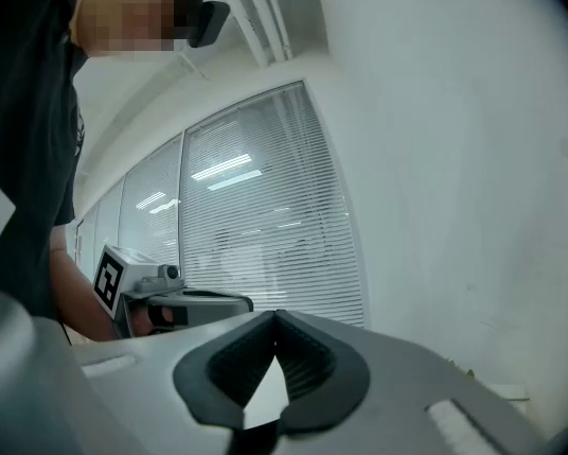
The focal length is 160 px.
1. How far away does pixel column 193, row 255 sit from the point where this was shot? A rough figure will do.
About 36 in.
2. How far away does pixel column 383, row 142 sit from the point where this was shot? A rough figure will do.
About 27 in.
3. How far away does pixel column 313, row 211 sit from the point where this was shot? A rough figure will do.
About 30 in.
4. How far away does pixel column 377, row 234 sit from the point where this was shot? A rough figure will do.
About 26 in.
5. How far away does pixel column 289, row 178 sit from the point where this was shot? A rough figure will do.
About 32 in.
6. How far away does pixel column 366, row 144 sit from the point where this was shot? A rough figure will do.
About 28 in.
